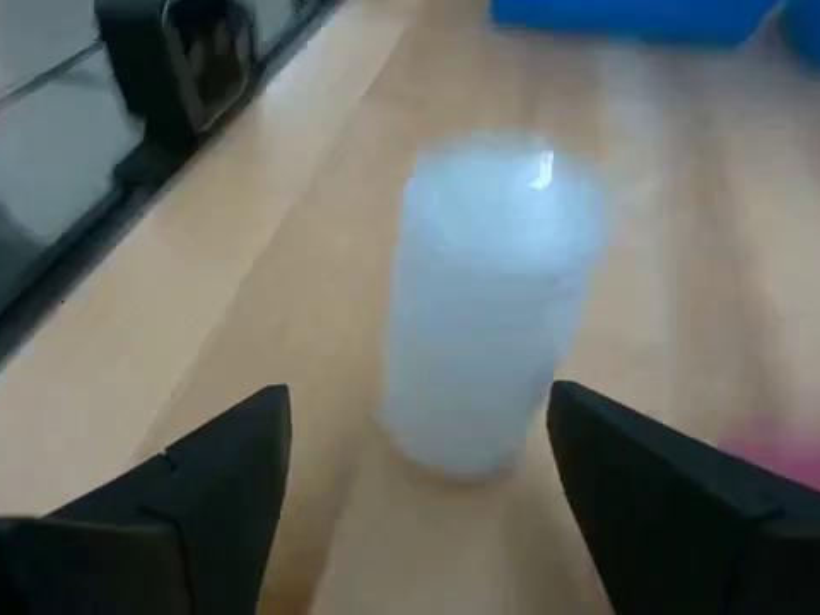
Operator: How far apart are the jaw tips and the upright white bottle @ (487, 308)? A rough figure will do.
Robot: 4 centimeters
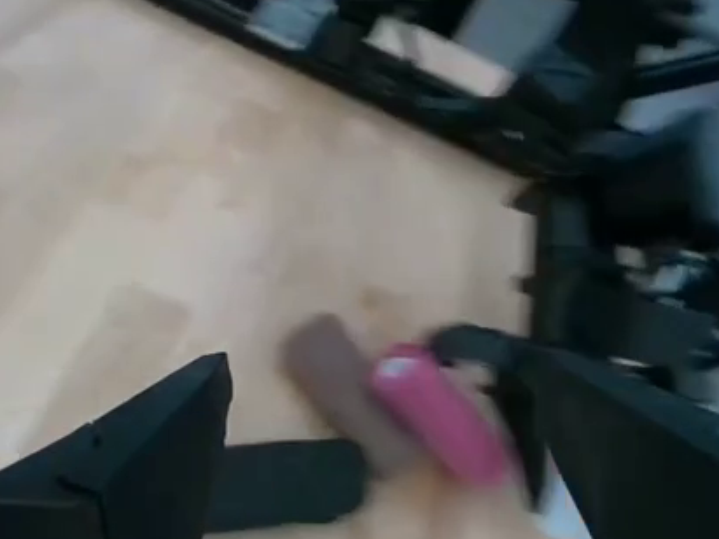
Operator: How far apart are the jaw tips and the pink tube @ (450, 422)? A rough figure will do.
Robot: 25 centimeters
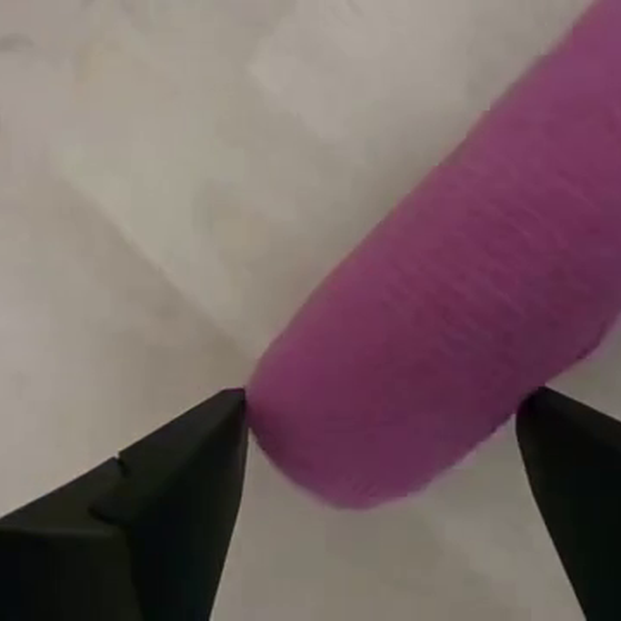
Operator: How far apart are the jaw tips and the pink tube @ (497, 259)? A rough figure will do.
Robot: 4 centimeters
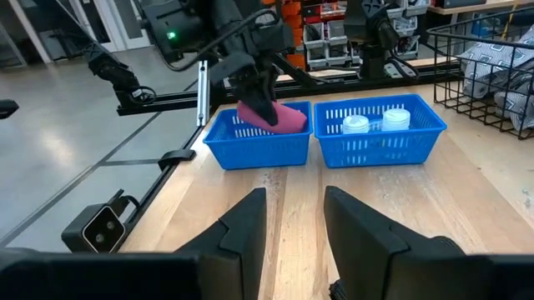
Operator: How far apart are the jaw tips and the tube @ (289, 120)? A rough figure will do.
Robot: 28 centimeters
